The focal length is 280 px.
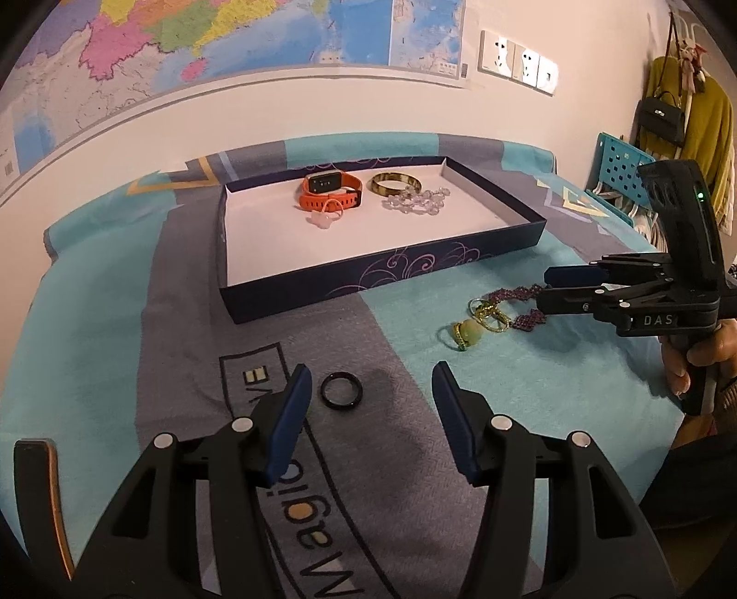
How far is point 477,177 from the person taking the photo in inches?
12.61

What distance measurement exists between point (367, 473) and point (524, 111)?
67.7cm

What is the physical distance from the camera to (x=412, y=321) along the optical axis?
184mm

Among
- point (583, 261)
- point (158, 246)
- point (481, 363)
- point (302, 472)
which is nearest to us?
point (302, 472)

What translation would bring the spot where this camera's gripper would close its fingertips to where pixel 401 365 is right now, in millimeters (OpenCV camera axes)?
(18, 4, 30)

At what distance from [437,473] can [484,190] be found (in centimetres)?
31.6

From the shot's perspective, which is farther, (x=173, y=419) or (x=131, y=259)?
(x=131, y=259)

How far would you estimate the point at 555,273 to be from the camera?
0.207m

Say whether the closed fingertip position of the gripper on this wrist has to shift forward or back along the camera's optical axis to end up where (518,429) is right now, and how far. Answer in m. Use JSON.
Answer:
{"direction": "back", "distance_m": 0.062}

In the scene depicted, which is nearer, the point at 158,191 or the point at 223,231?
the point at 223,231

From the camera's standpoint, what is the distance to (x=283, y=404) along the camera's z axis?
3.46 inches

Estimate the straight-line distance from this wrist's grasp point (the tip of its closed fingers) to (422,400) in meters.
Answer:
0.038

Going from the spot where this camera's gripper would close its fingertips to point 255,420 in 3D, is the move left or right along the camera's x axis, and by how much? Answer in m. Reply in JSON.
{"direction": "left", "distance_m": 0.037}

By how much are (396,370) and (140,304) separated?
208mm

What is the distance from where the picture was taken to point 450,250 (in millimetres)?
209

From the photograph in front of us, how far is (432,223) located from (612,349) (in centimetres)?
21.0

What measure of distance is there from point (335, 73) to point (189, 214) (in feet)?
0.899

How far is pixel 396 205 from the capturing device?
0.288m

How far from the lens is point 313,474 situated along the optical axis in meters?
0.112

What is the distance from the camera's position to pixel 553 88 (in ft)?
1.359

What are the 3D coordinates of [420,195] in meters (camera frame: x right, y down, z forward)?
(0.058, -0.119, 0.312)

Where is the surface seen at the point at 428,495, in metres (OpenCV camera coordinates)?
(0.027, 0.093, 0.108)

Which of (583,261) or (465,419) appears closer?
(465,419)

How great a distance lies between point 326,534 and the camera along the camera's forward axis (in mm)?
90

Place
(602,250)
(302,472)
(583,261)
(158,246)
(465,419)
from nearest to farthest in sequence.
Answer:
(465,419), (302,472), (158,246), (583,261), (602,250)

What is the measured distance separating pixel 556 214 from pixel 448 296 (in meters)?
0.269

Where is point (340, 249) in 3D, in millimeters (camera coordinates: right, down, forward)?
(-26, -40, 233)
